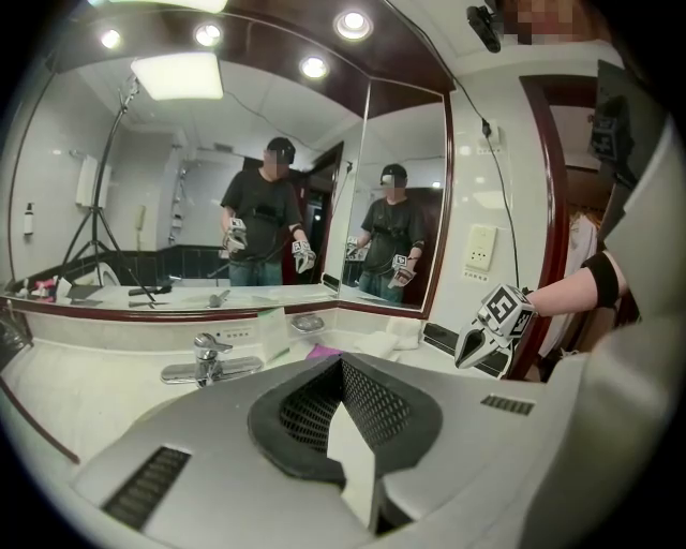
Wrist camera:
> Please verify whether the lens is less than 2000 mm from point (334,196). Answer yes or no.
Yes
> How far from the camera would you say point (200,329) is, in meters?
0.356
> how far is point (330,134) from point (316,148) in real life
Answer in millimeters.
289
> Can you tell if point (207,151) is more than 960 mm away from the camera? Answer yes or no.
Yes
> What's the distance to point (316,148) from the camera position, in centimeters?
144.8
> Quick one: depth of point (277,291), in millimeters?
983
